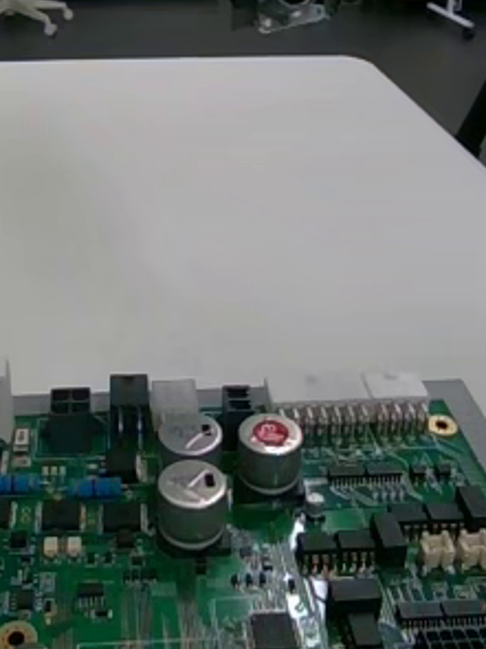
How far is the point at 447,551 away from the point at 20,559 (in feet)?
0.358

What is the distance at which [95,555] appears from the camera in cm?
23.3

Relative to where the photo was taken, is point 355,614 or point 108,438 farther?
point 108,438

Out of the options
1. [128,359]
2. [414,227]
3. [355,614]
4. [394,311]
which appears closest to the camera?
[355,614]

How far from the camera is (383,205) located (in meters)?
0.797

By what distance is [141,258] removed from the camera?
68.0 centimetres

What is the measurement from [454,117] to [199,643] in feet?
10.655

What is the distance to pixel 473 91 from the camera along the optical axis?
11.584ft

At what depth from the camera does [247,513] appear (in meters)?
0.250

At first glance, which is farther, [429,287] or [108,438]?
[429,287]

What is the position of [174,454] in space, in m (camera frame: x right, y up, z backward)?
(-0.019, -0.035, -0.243)

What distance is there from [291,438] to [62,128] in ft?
2.535

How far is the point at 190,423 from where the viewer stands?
253 mm

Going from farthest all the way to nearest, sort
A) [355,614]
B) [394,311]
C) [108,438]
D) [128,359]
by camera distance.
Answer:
[394,311]
[128,359]
[108,438]
[355,614]

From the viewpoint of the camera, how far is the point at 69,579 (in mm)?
226

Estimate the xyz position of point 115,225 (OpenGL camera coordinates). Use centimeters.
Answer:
(-10.9, 8.5, -73.1)

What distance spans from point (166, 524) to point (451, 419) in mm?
104

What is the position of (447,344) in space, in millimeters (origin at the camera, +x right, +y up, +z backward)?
(135, -11, -601)

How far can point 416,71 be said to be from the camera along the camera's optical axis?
3764mm

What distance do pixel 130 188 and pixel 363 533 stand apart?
609mm

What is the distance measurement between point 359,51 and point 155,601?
13.275ft

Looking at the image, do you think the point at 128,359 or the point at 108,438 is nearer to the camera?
the point at 108,438

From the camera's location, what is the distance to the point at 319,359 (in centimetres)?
57.3
